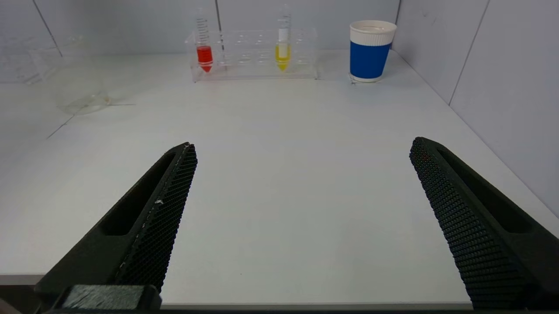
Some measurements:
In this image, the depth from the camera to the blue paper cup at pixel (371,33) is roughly 17.9in.
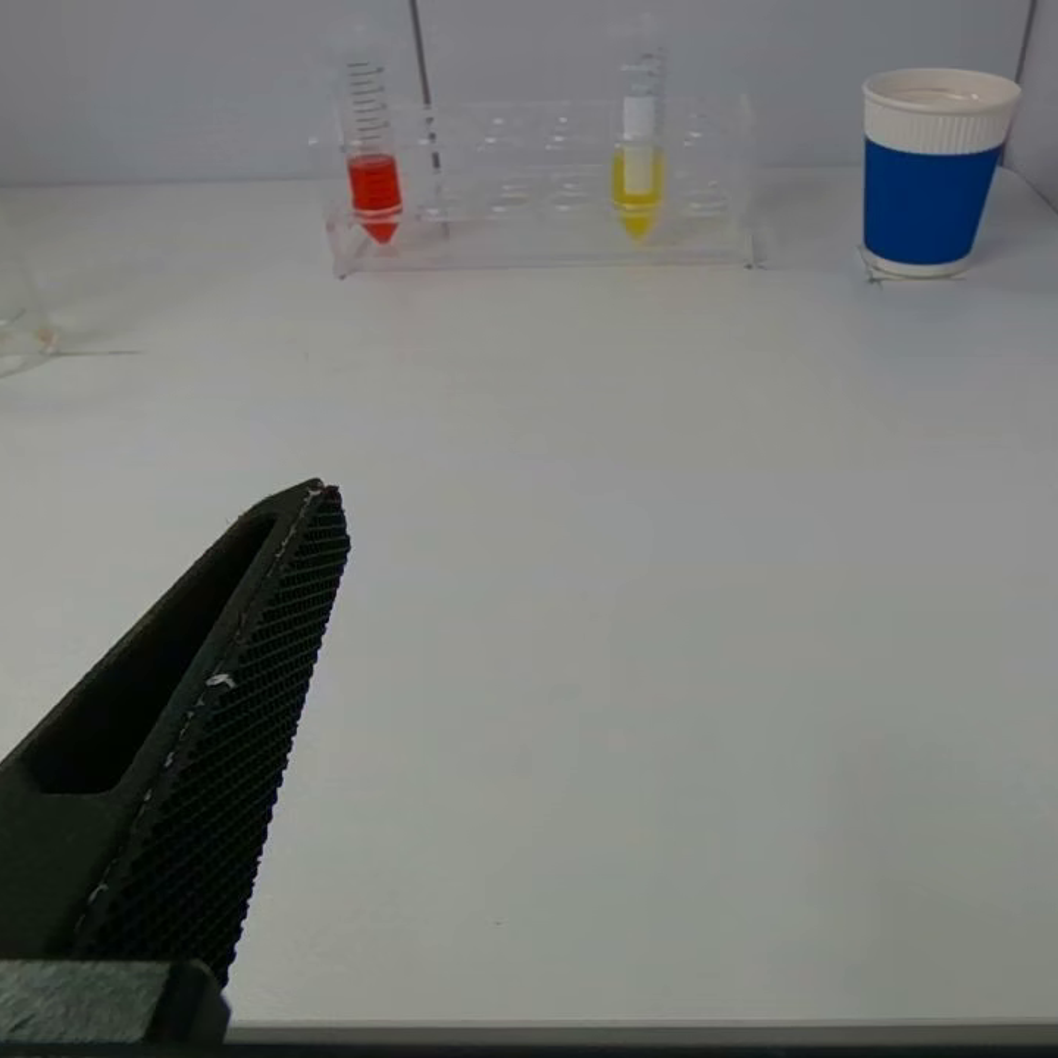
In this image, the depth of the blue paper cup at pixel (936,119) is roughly 18.0in.
